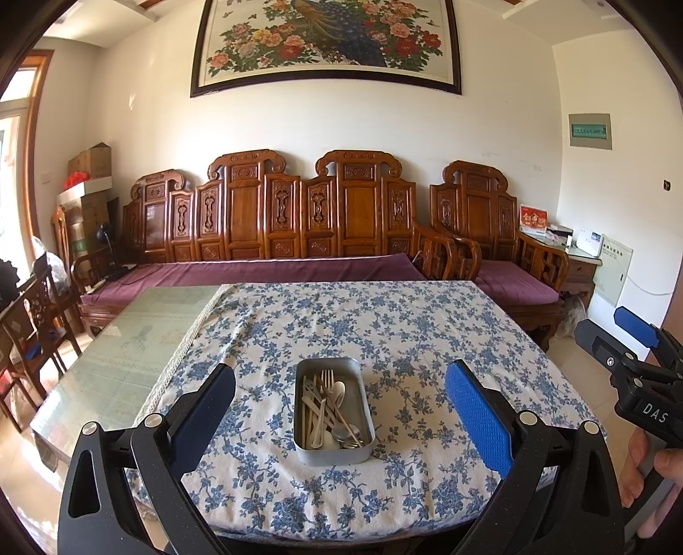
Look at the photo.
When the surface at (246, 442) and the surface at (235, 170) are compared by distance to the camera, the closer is the surface at (246, 442).
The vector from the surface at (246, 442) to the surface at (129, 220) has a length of 2.0 m.
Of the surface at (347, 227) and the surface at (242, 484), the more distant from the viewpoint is the surface at (347, 227).
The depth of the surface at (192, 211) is 1.5 m.
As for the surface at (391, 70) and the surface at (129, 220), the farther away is the surface at (129, 220).
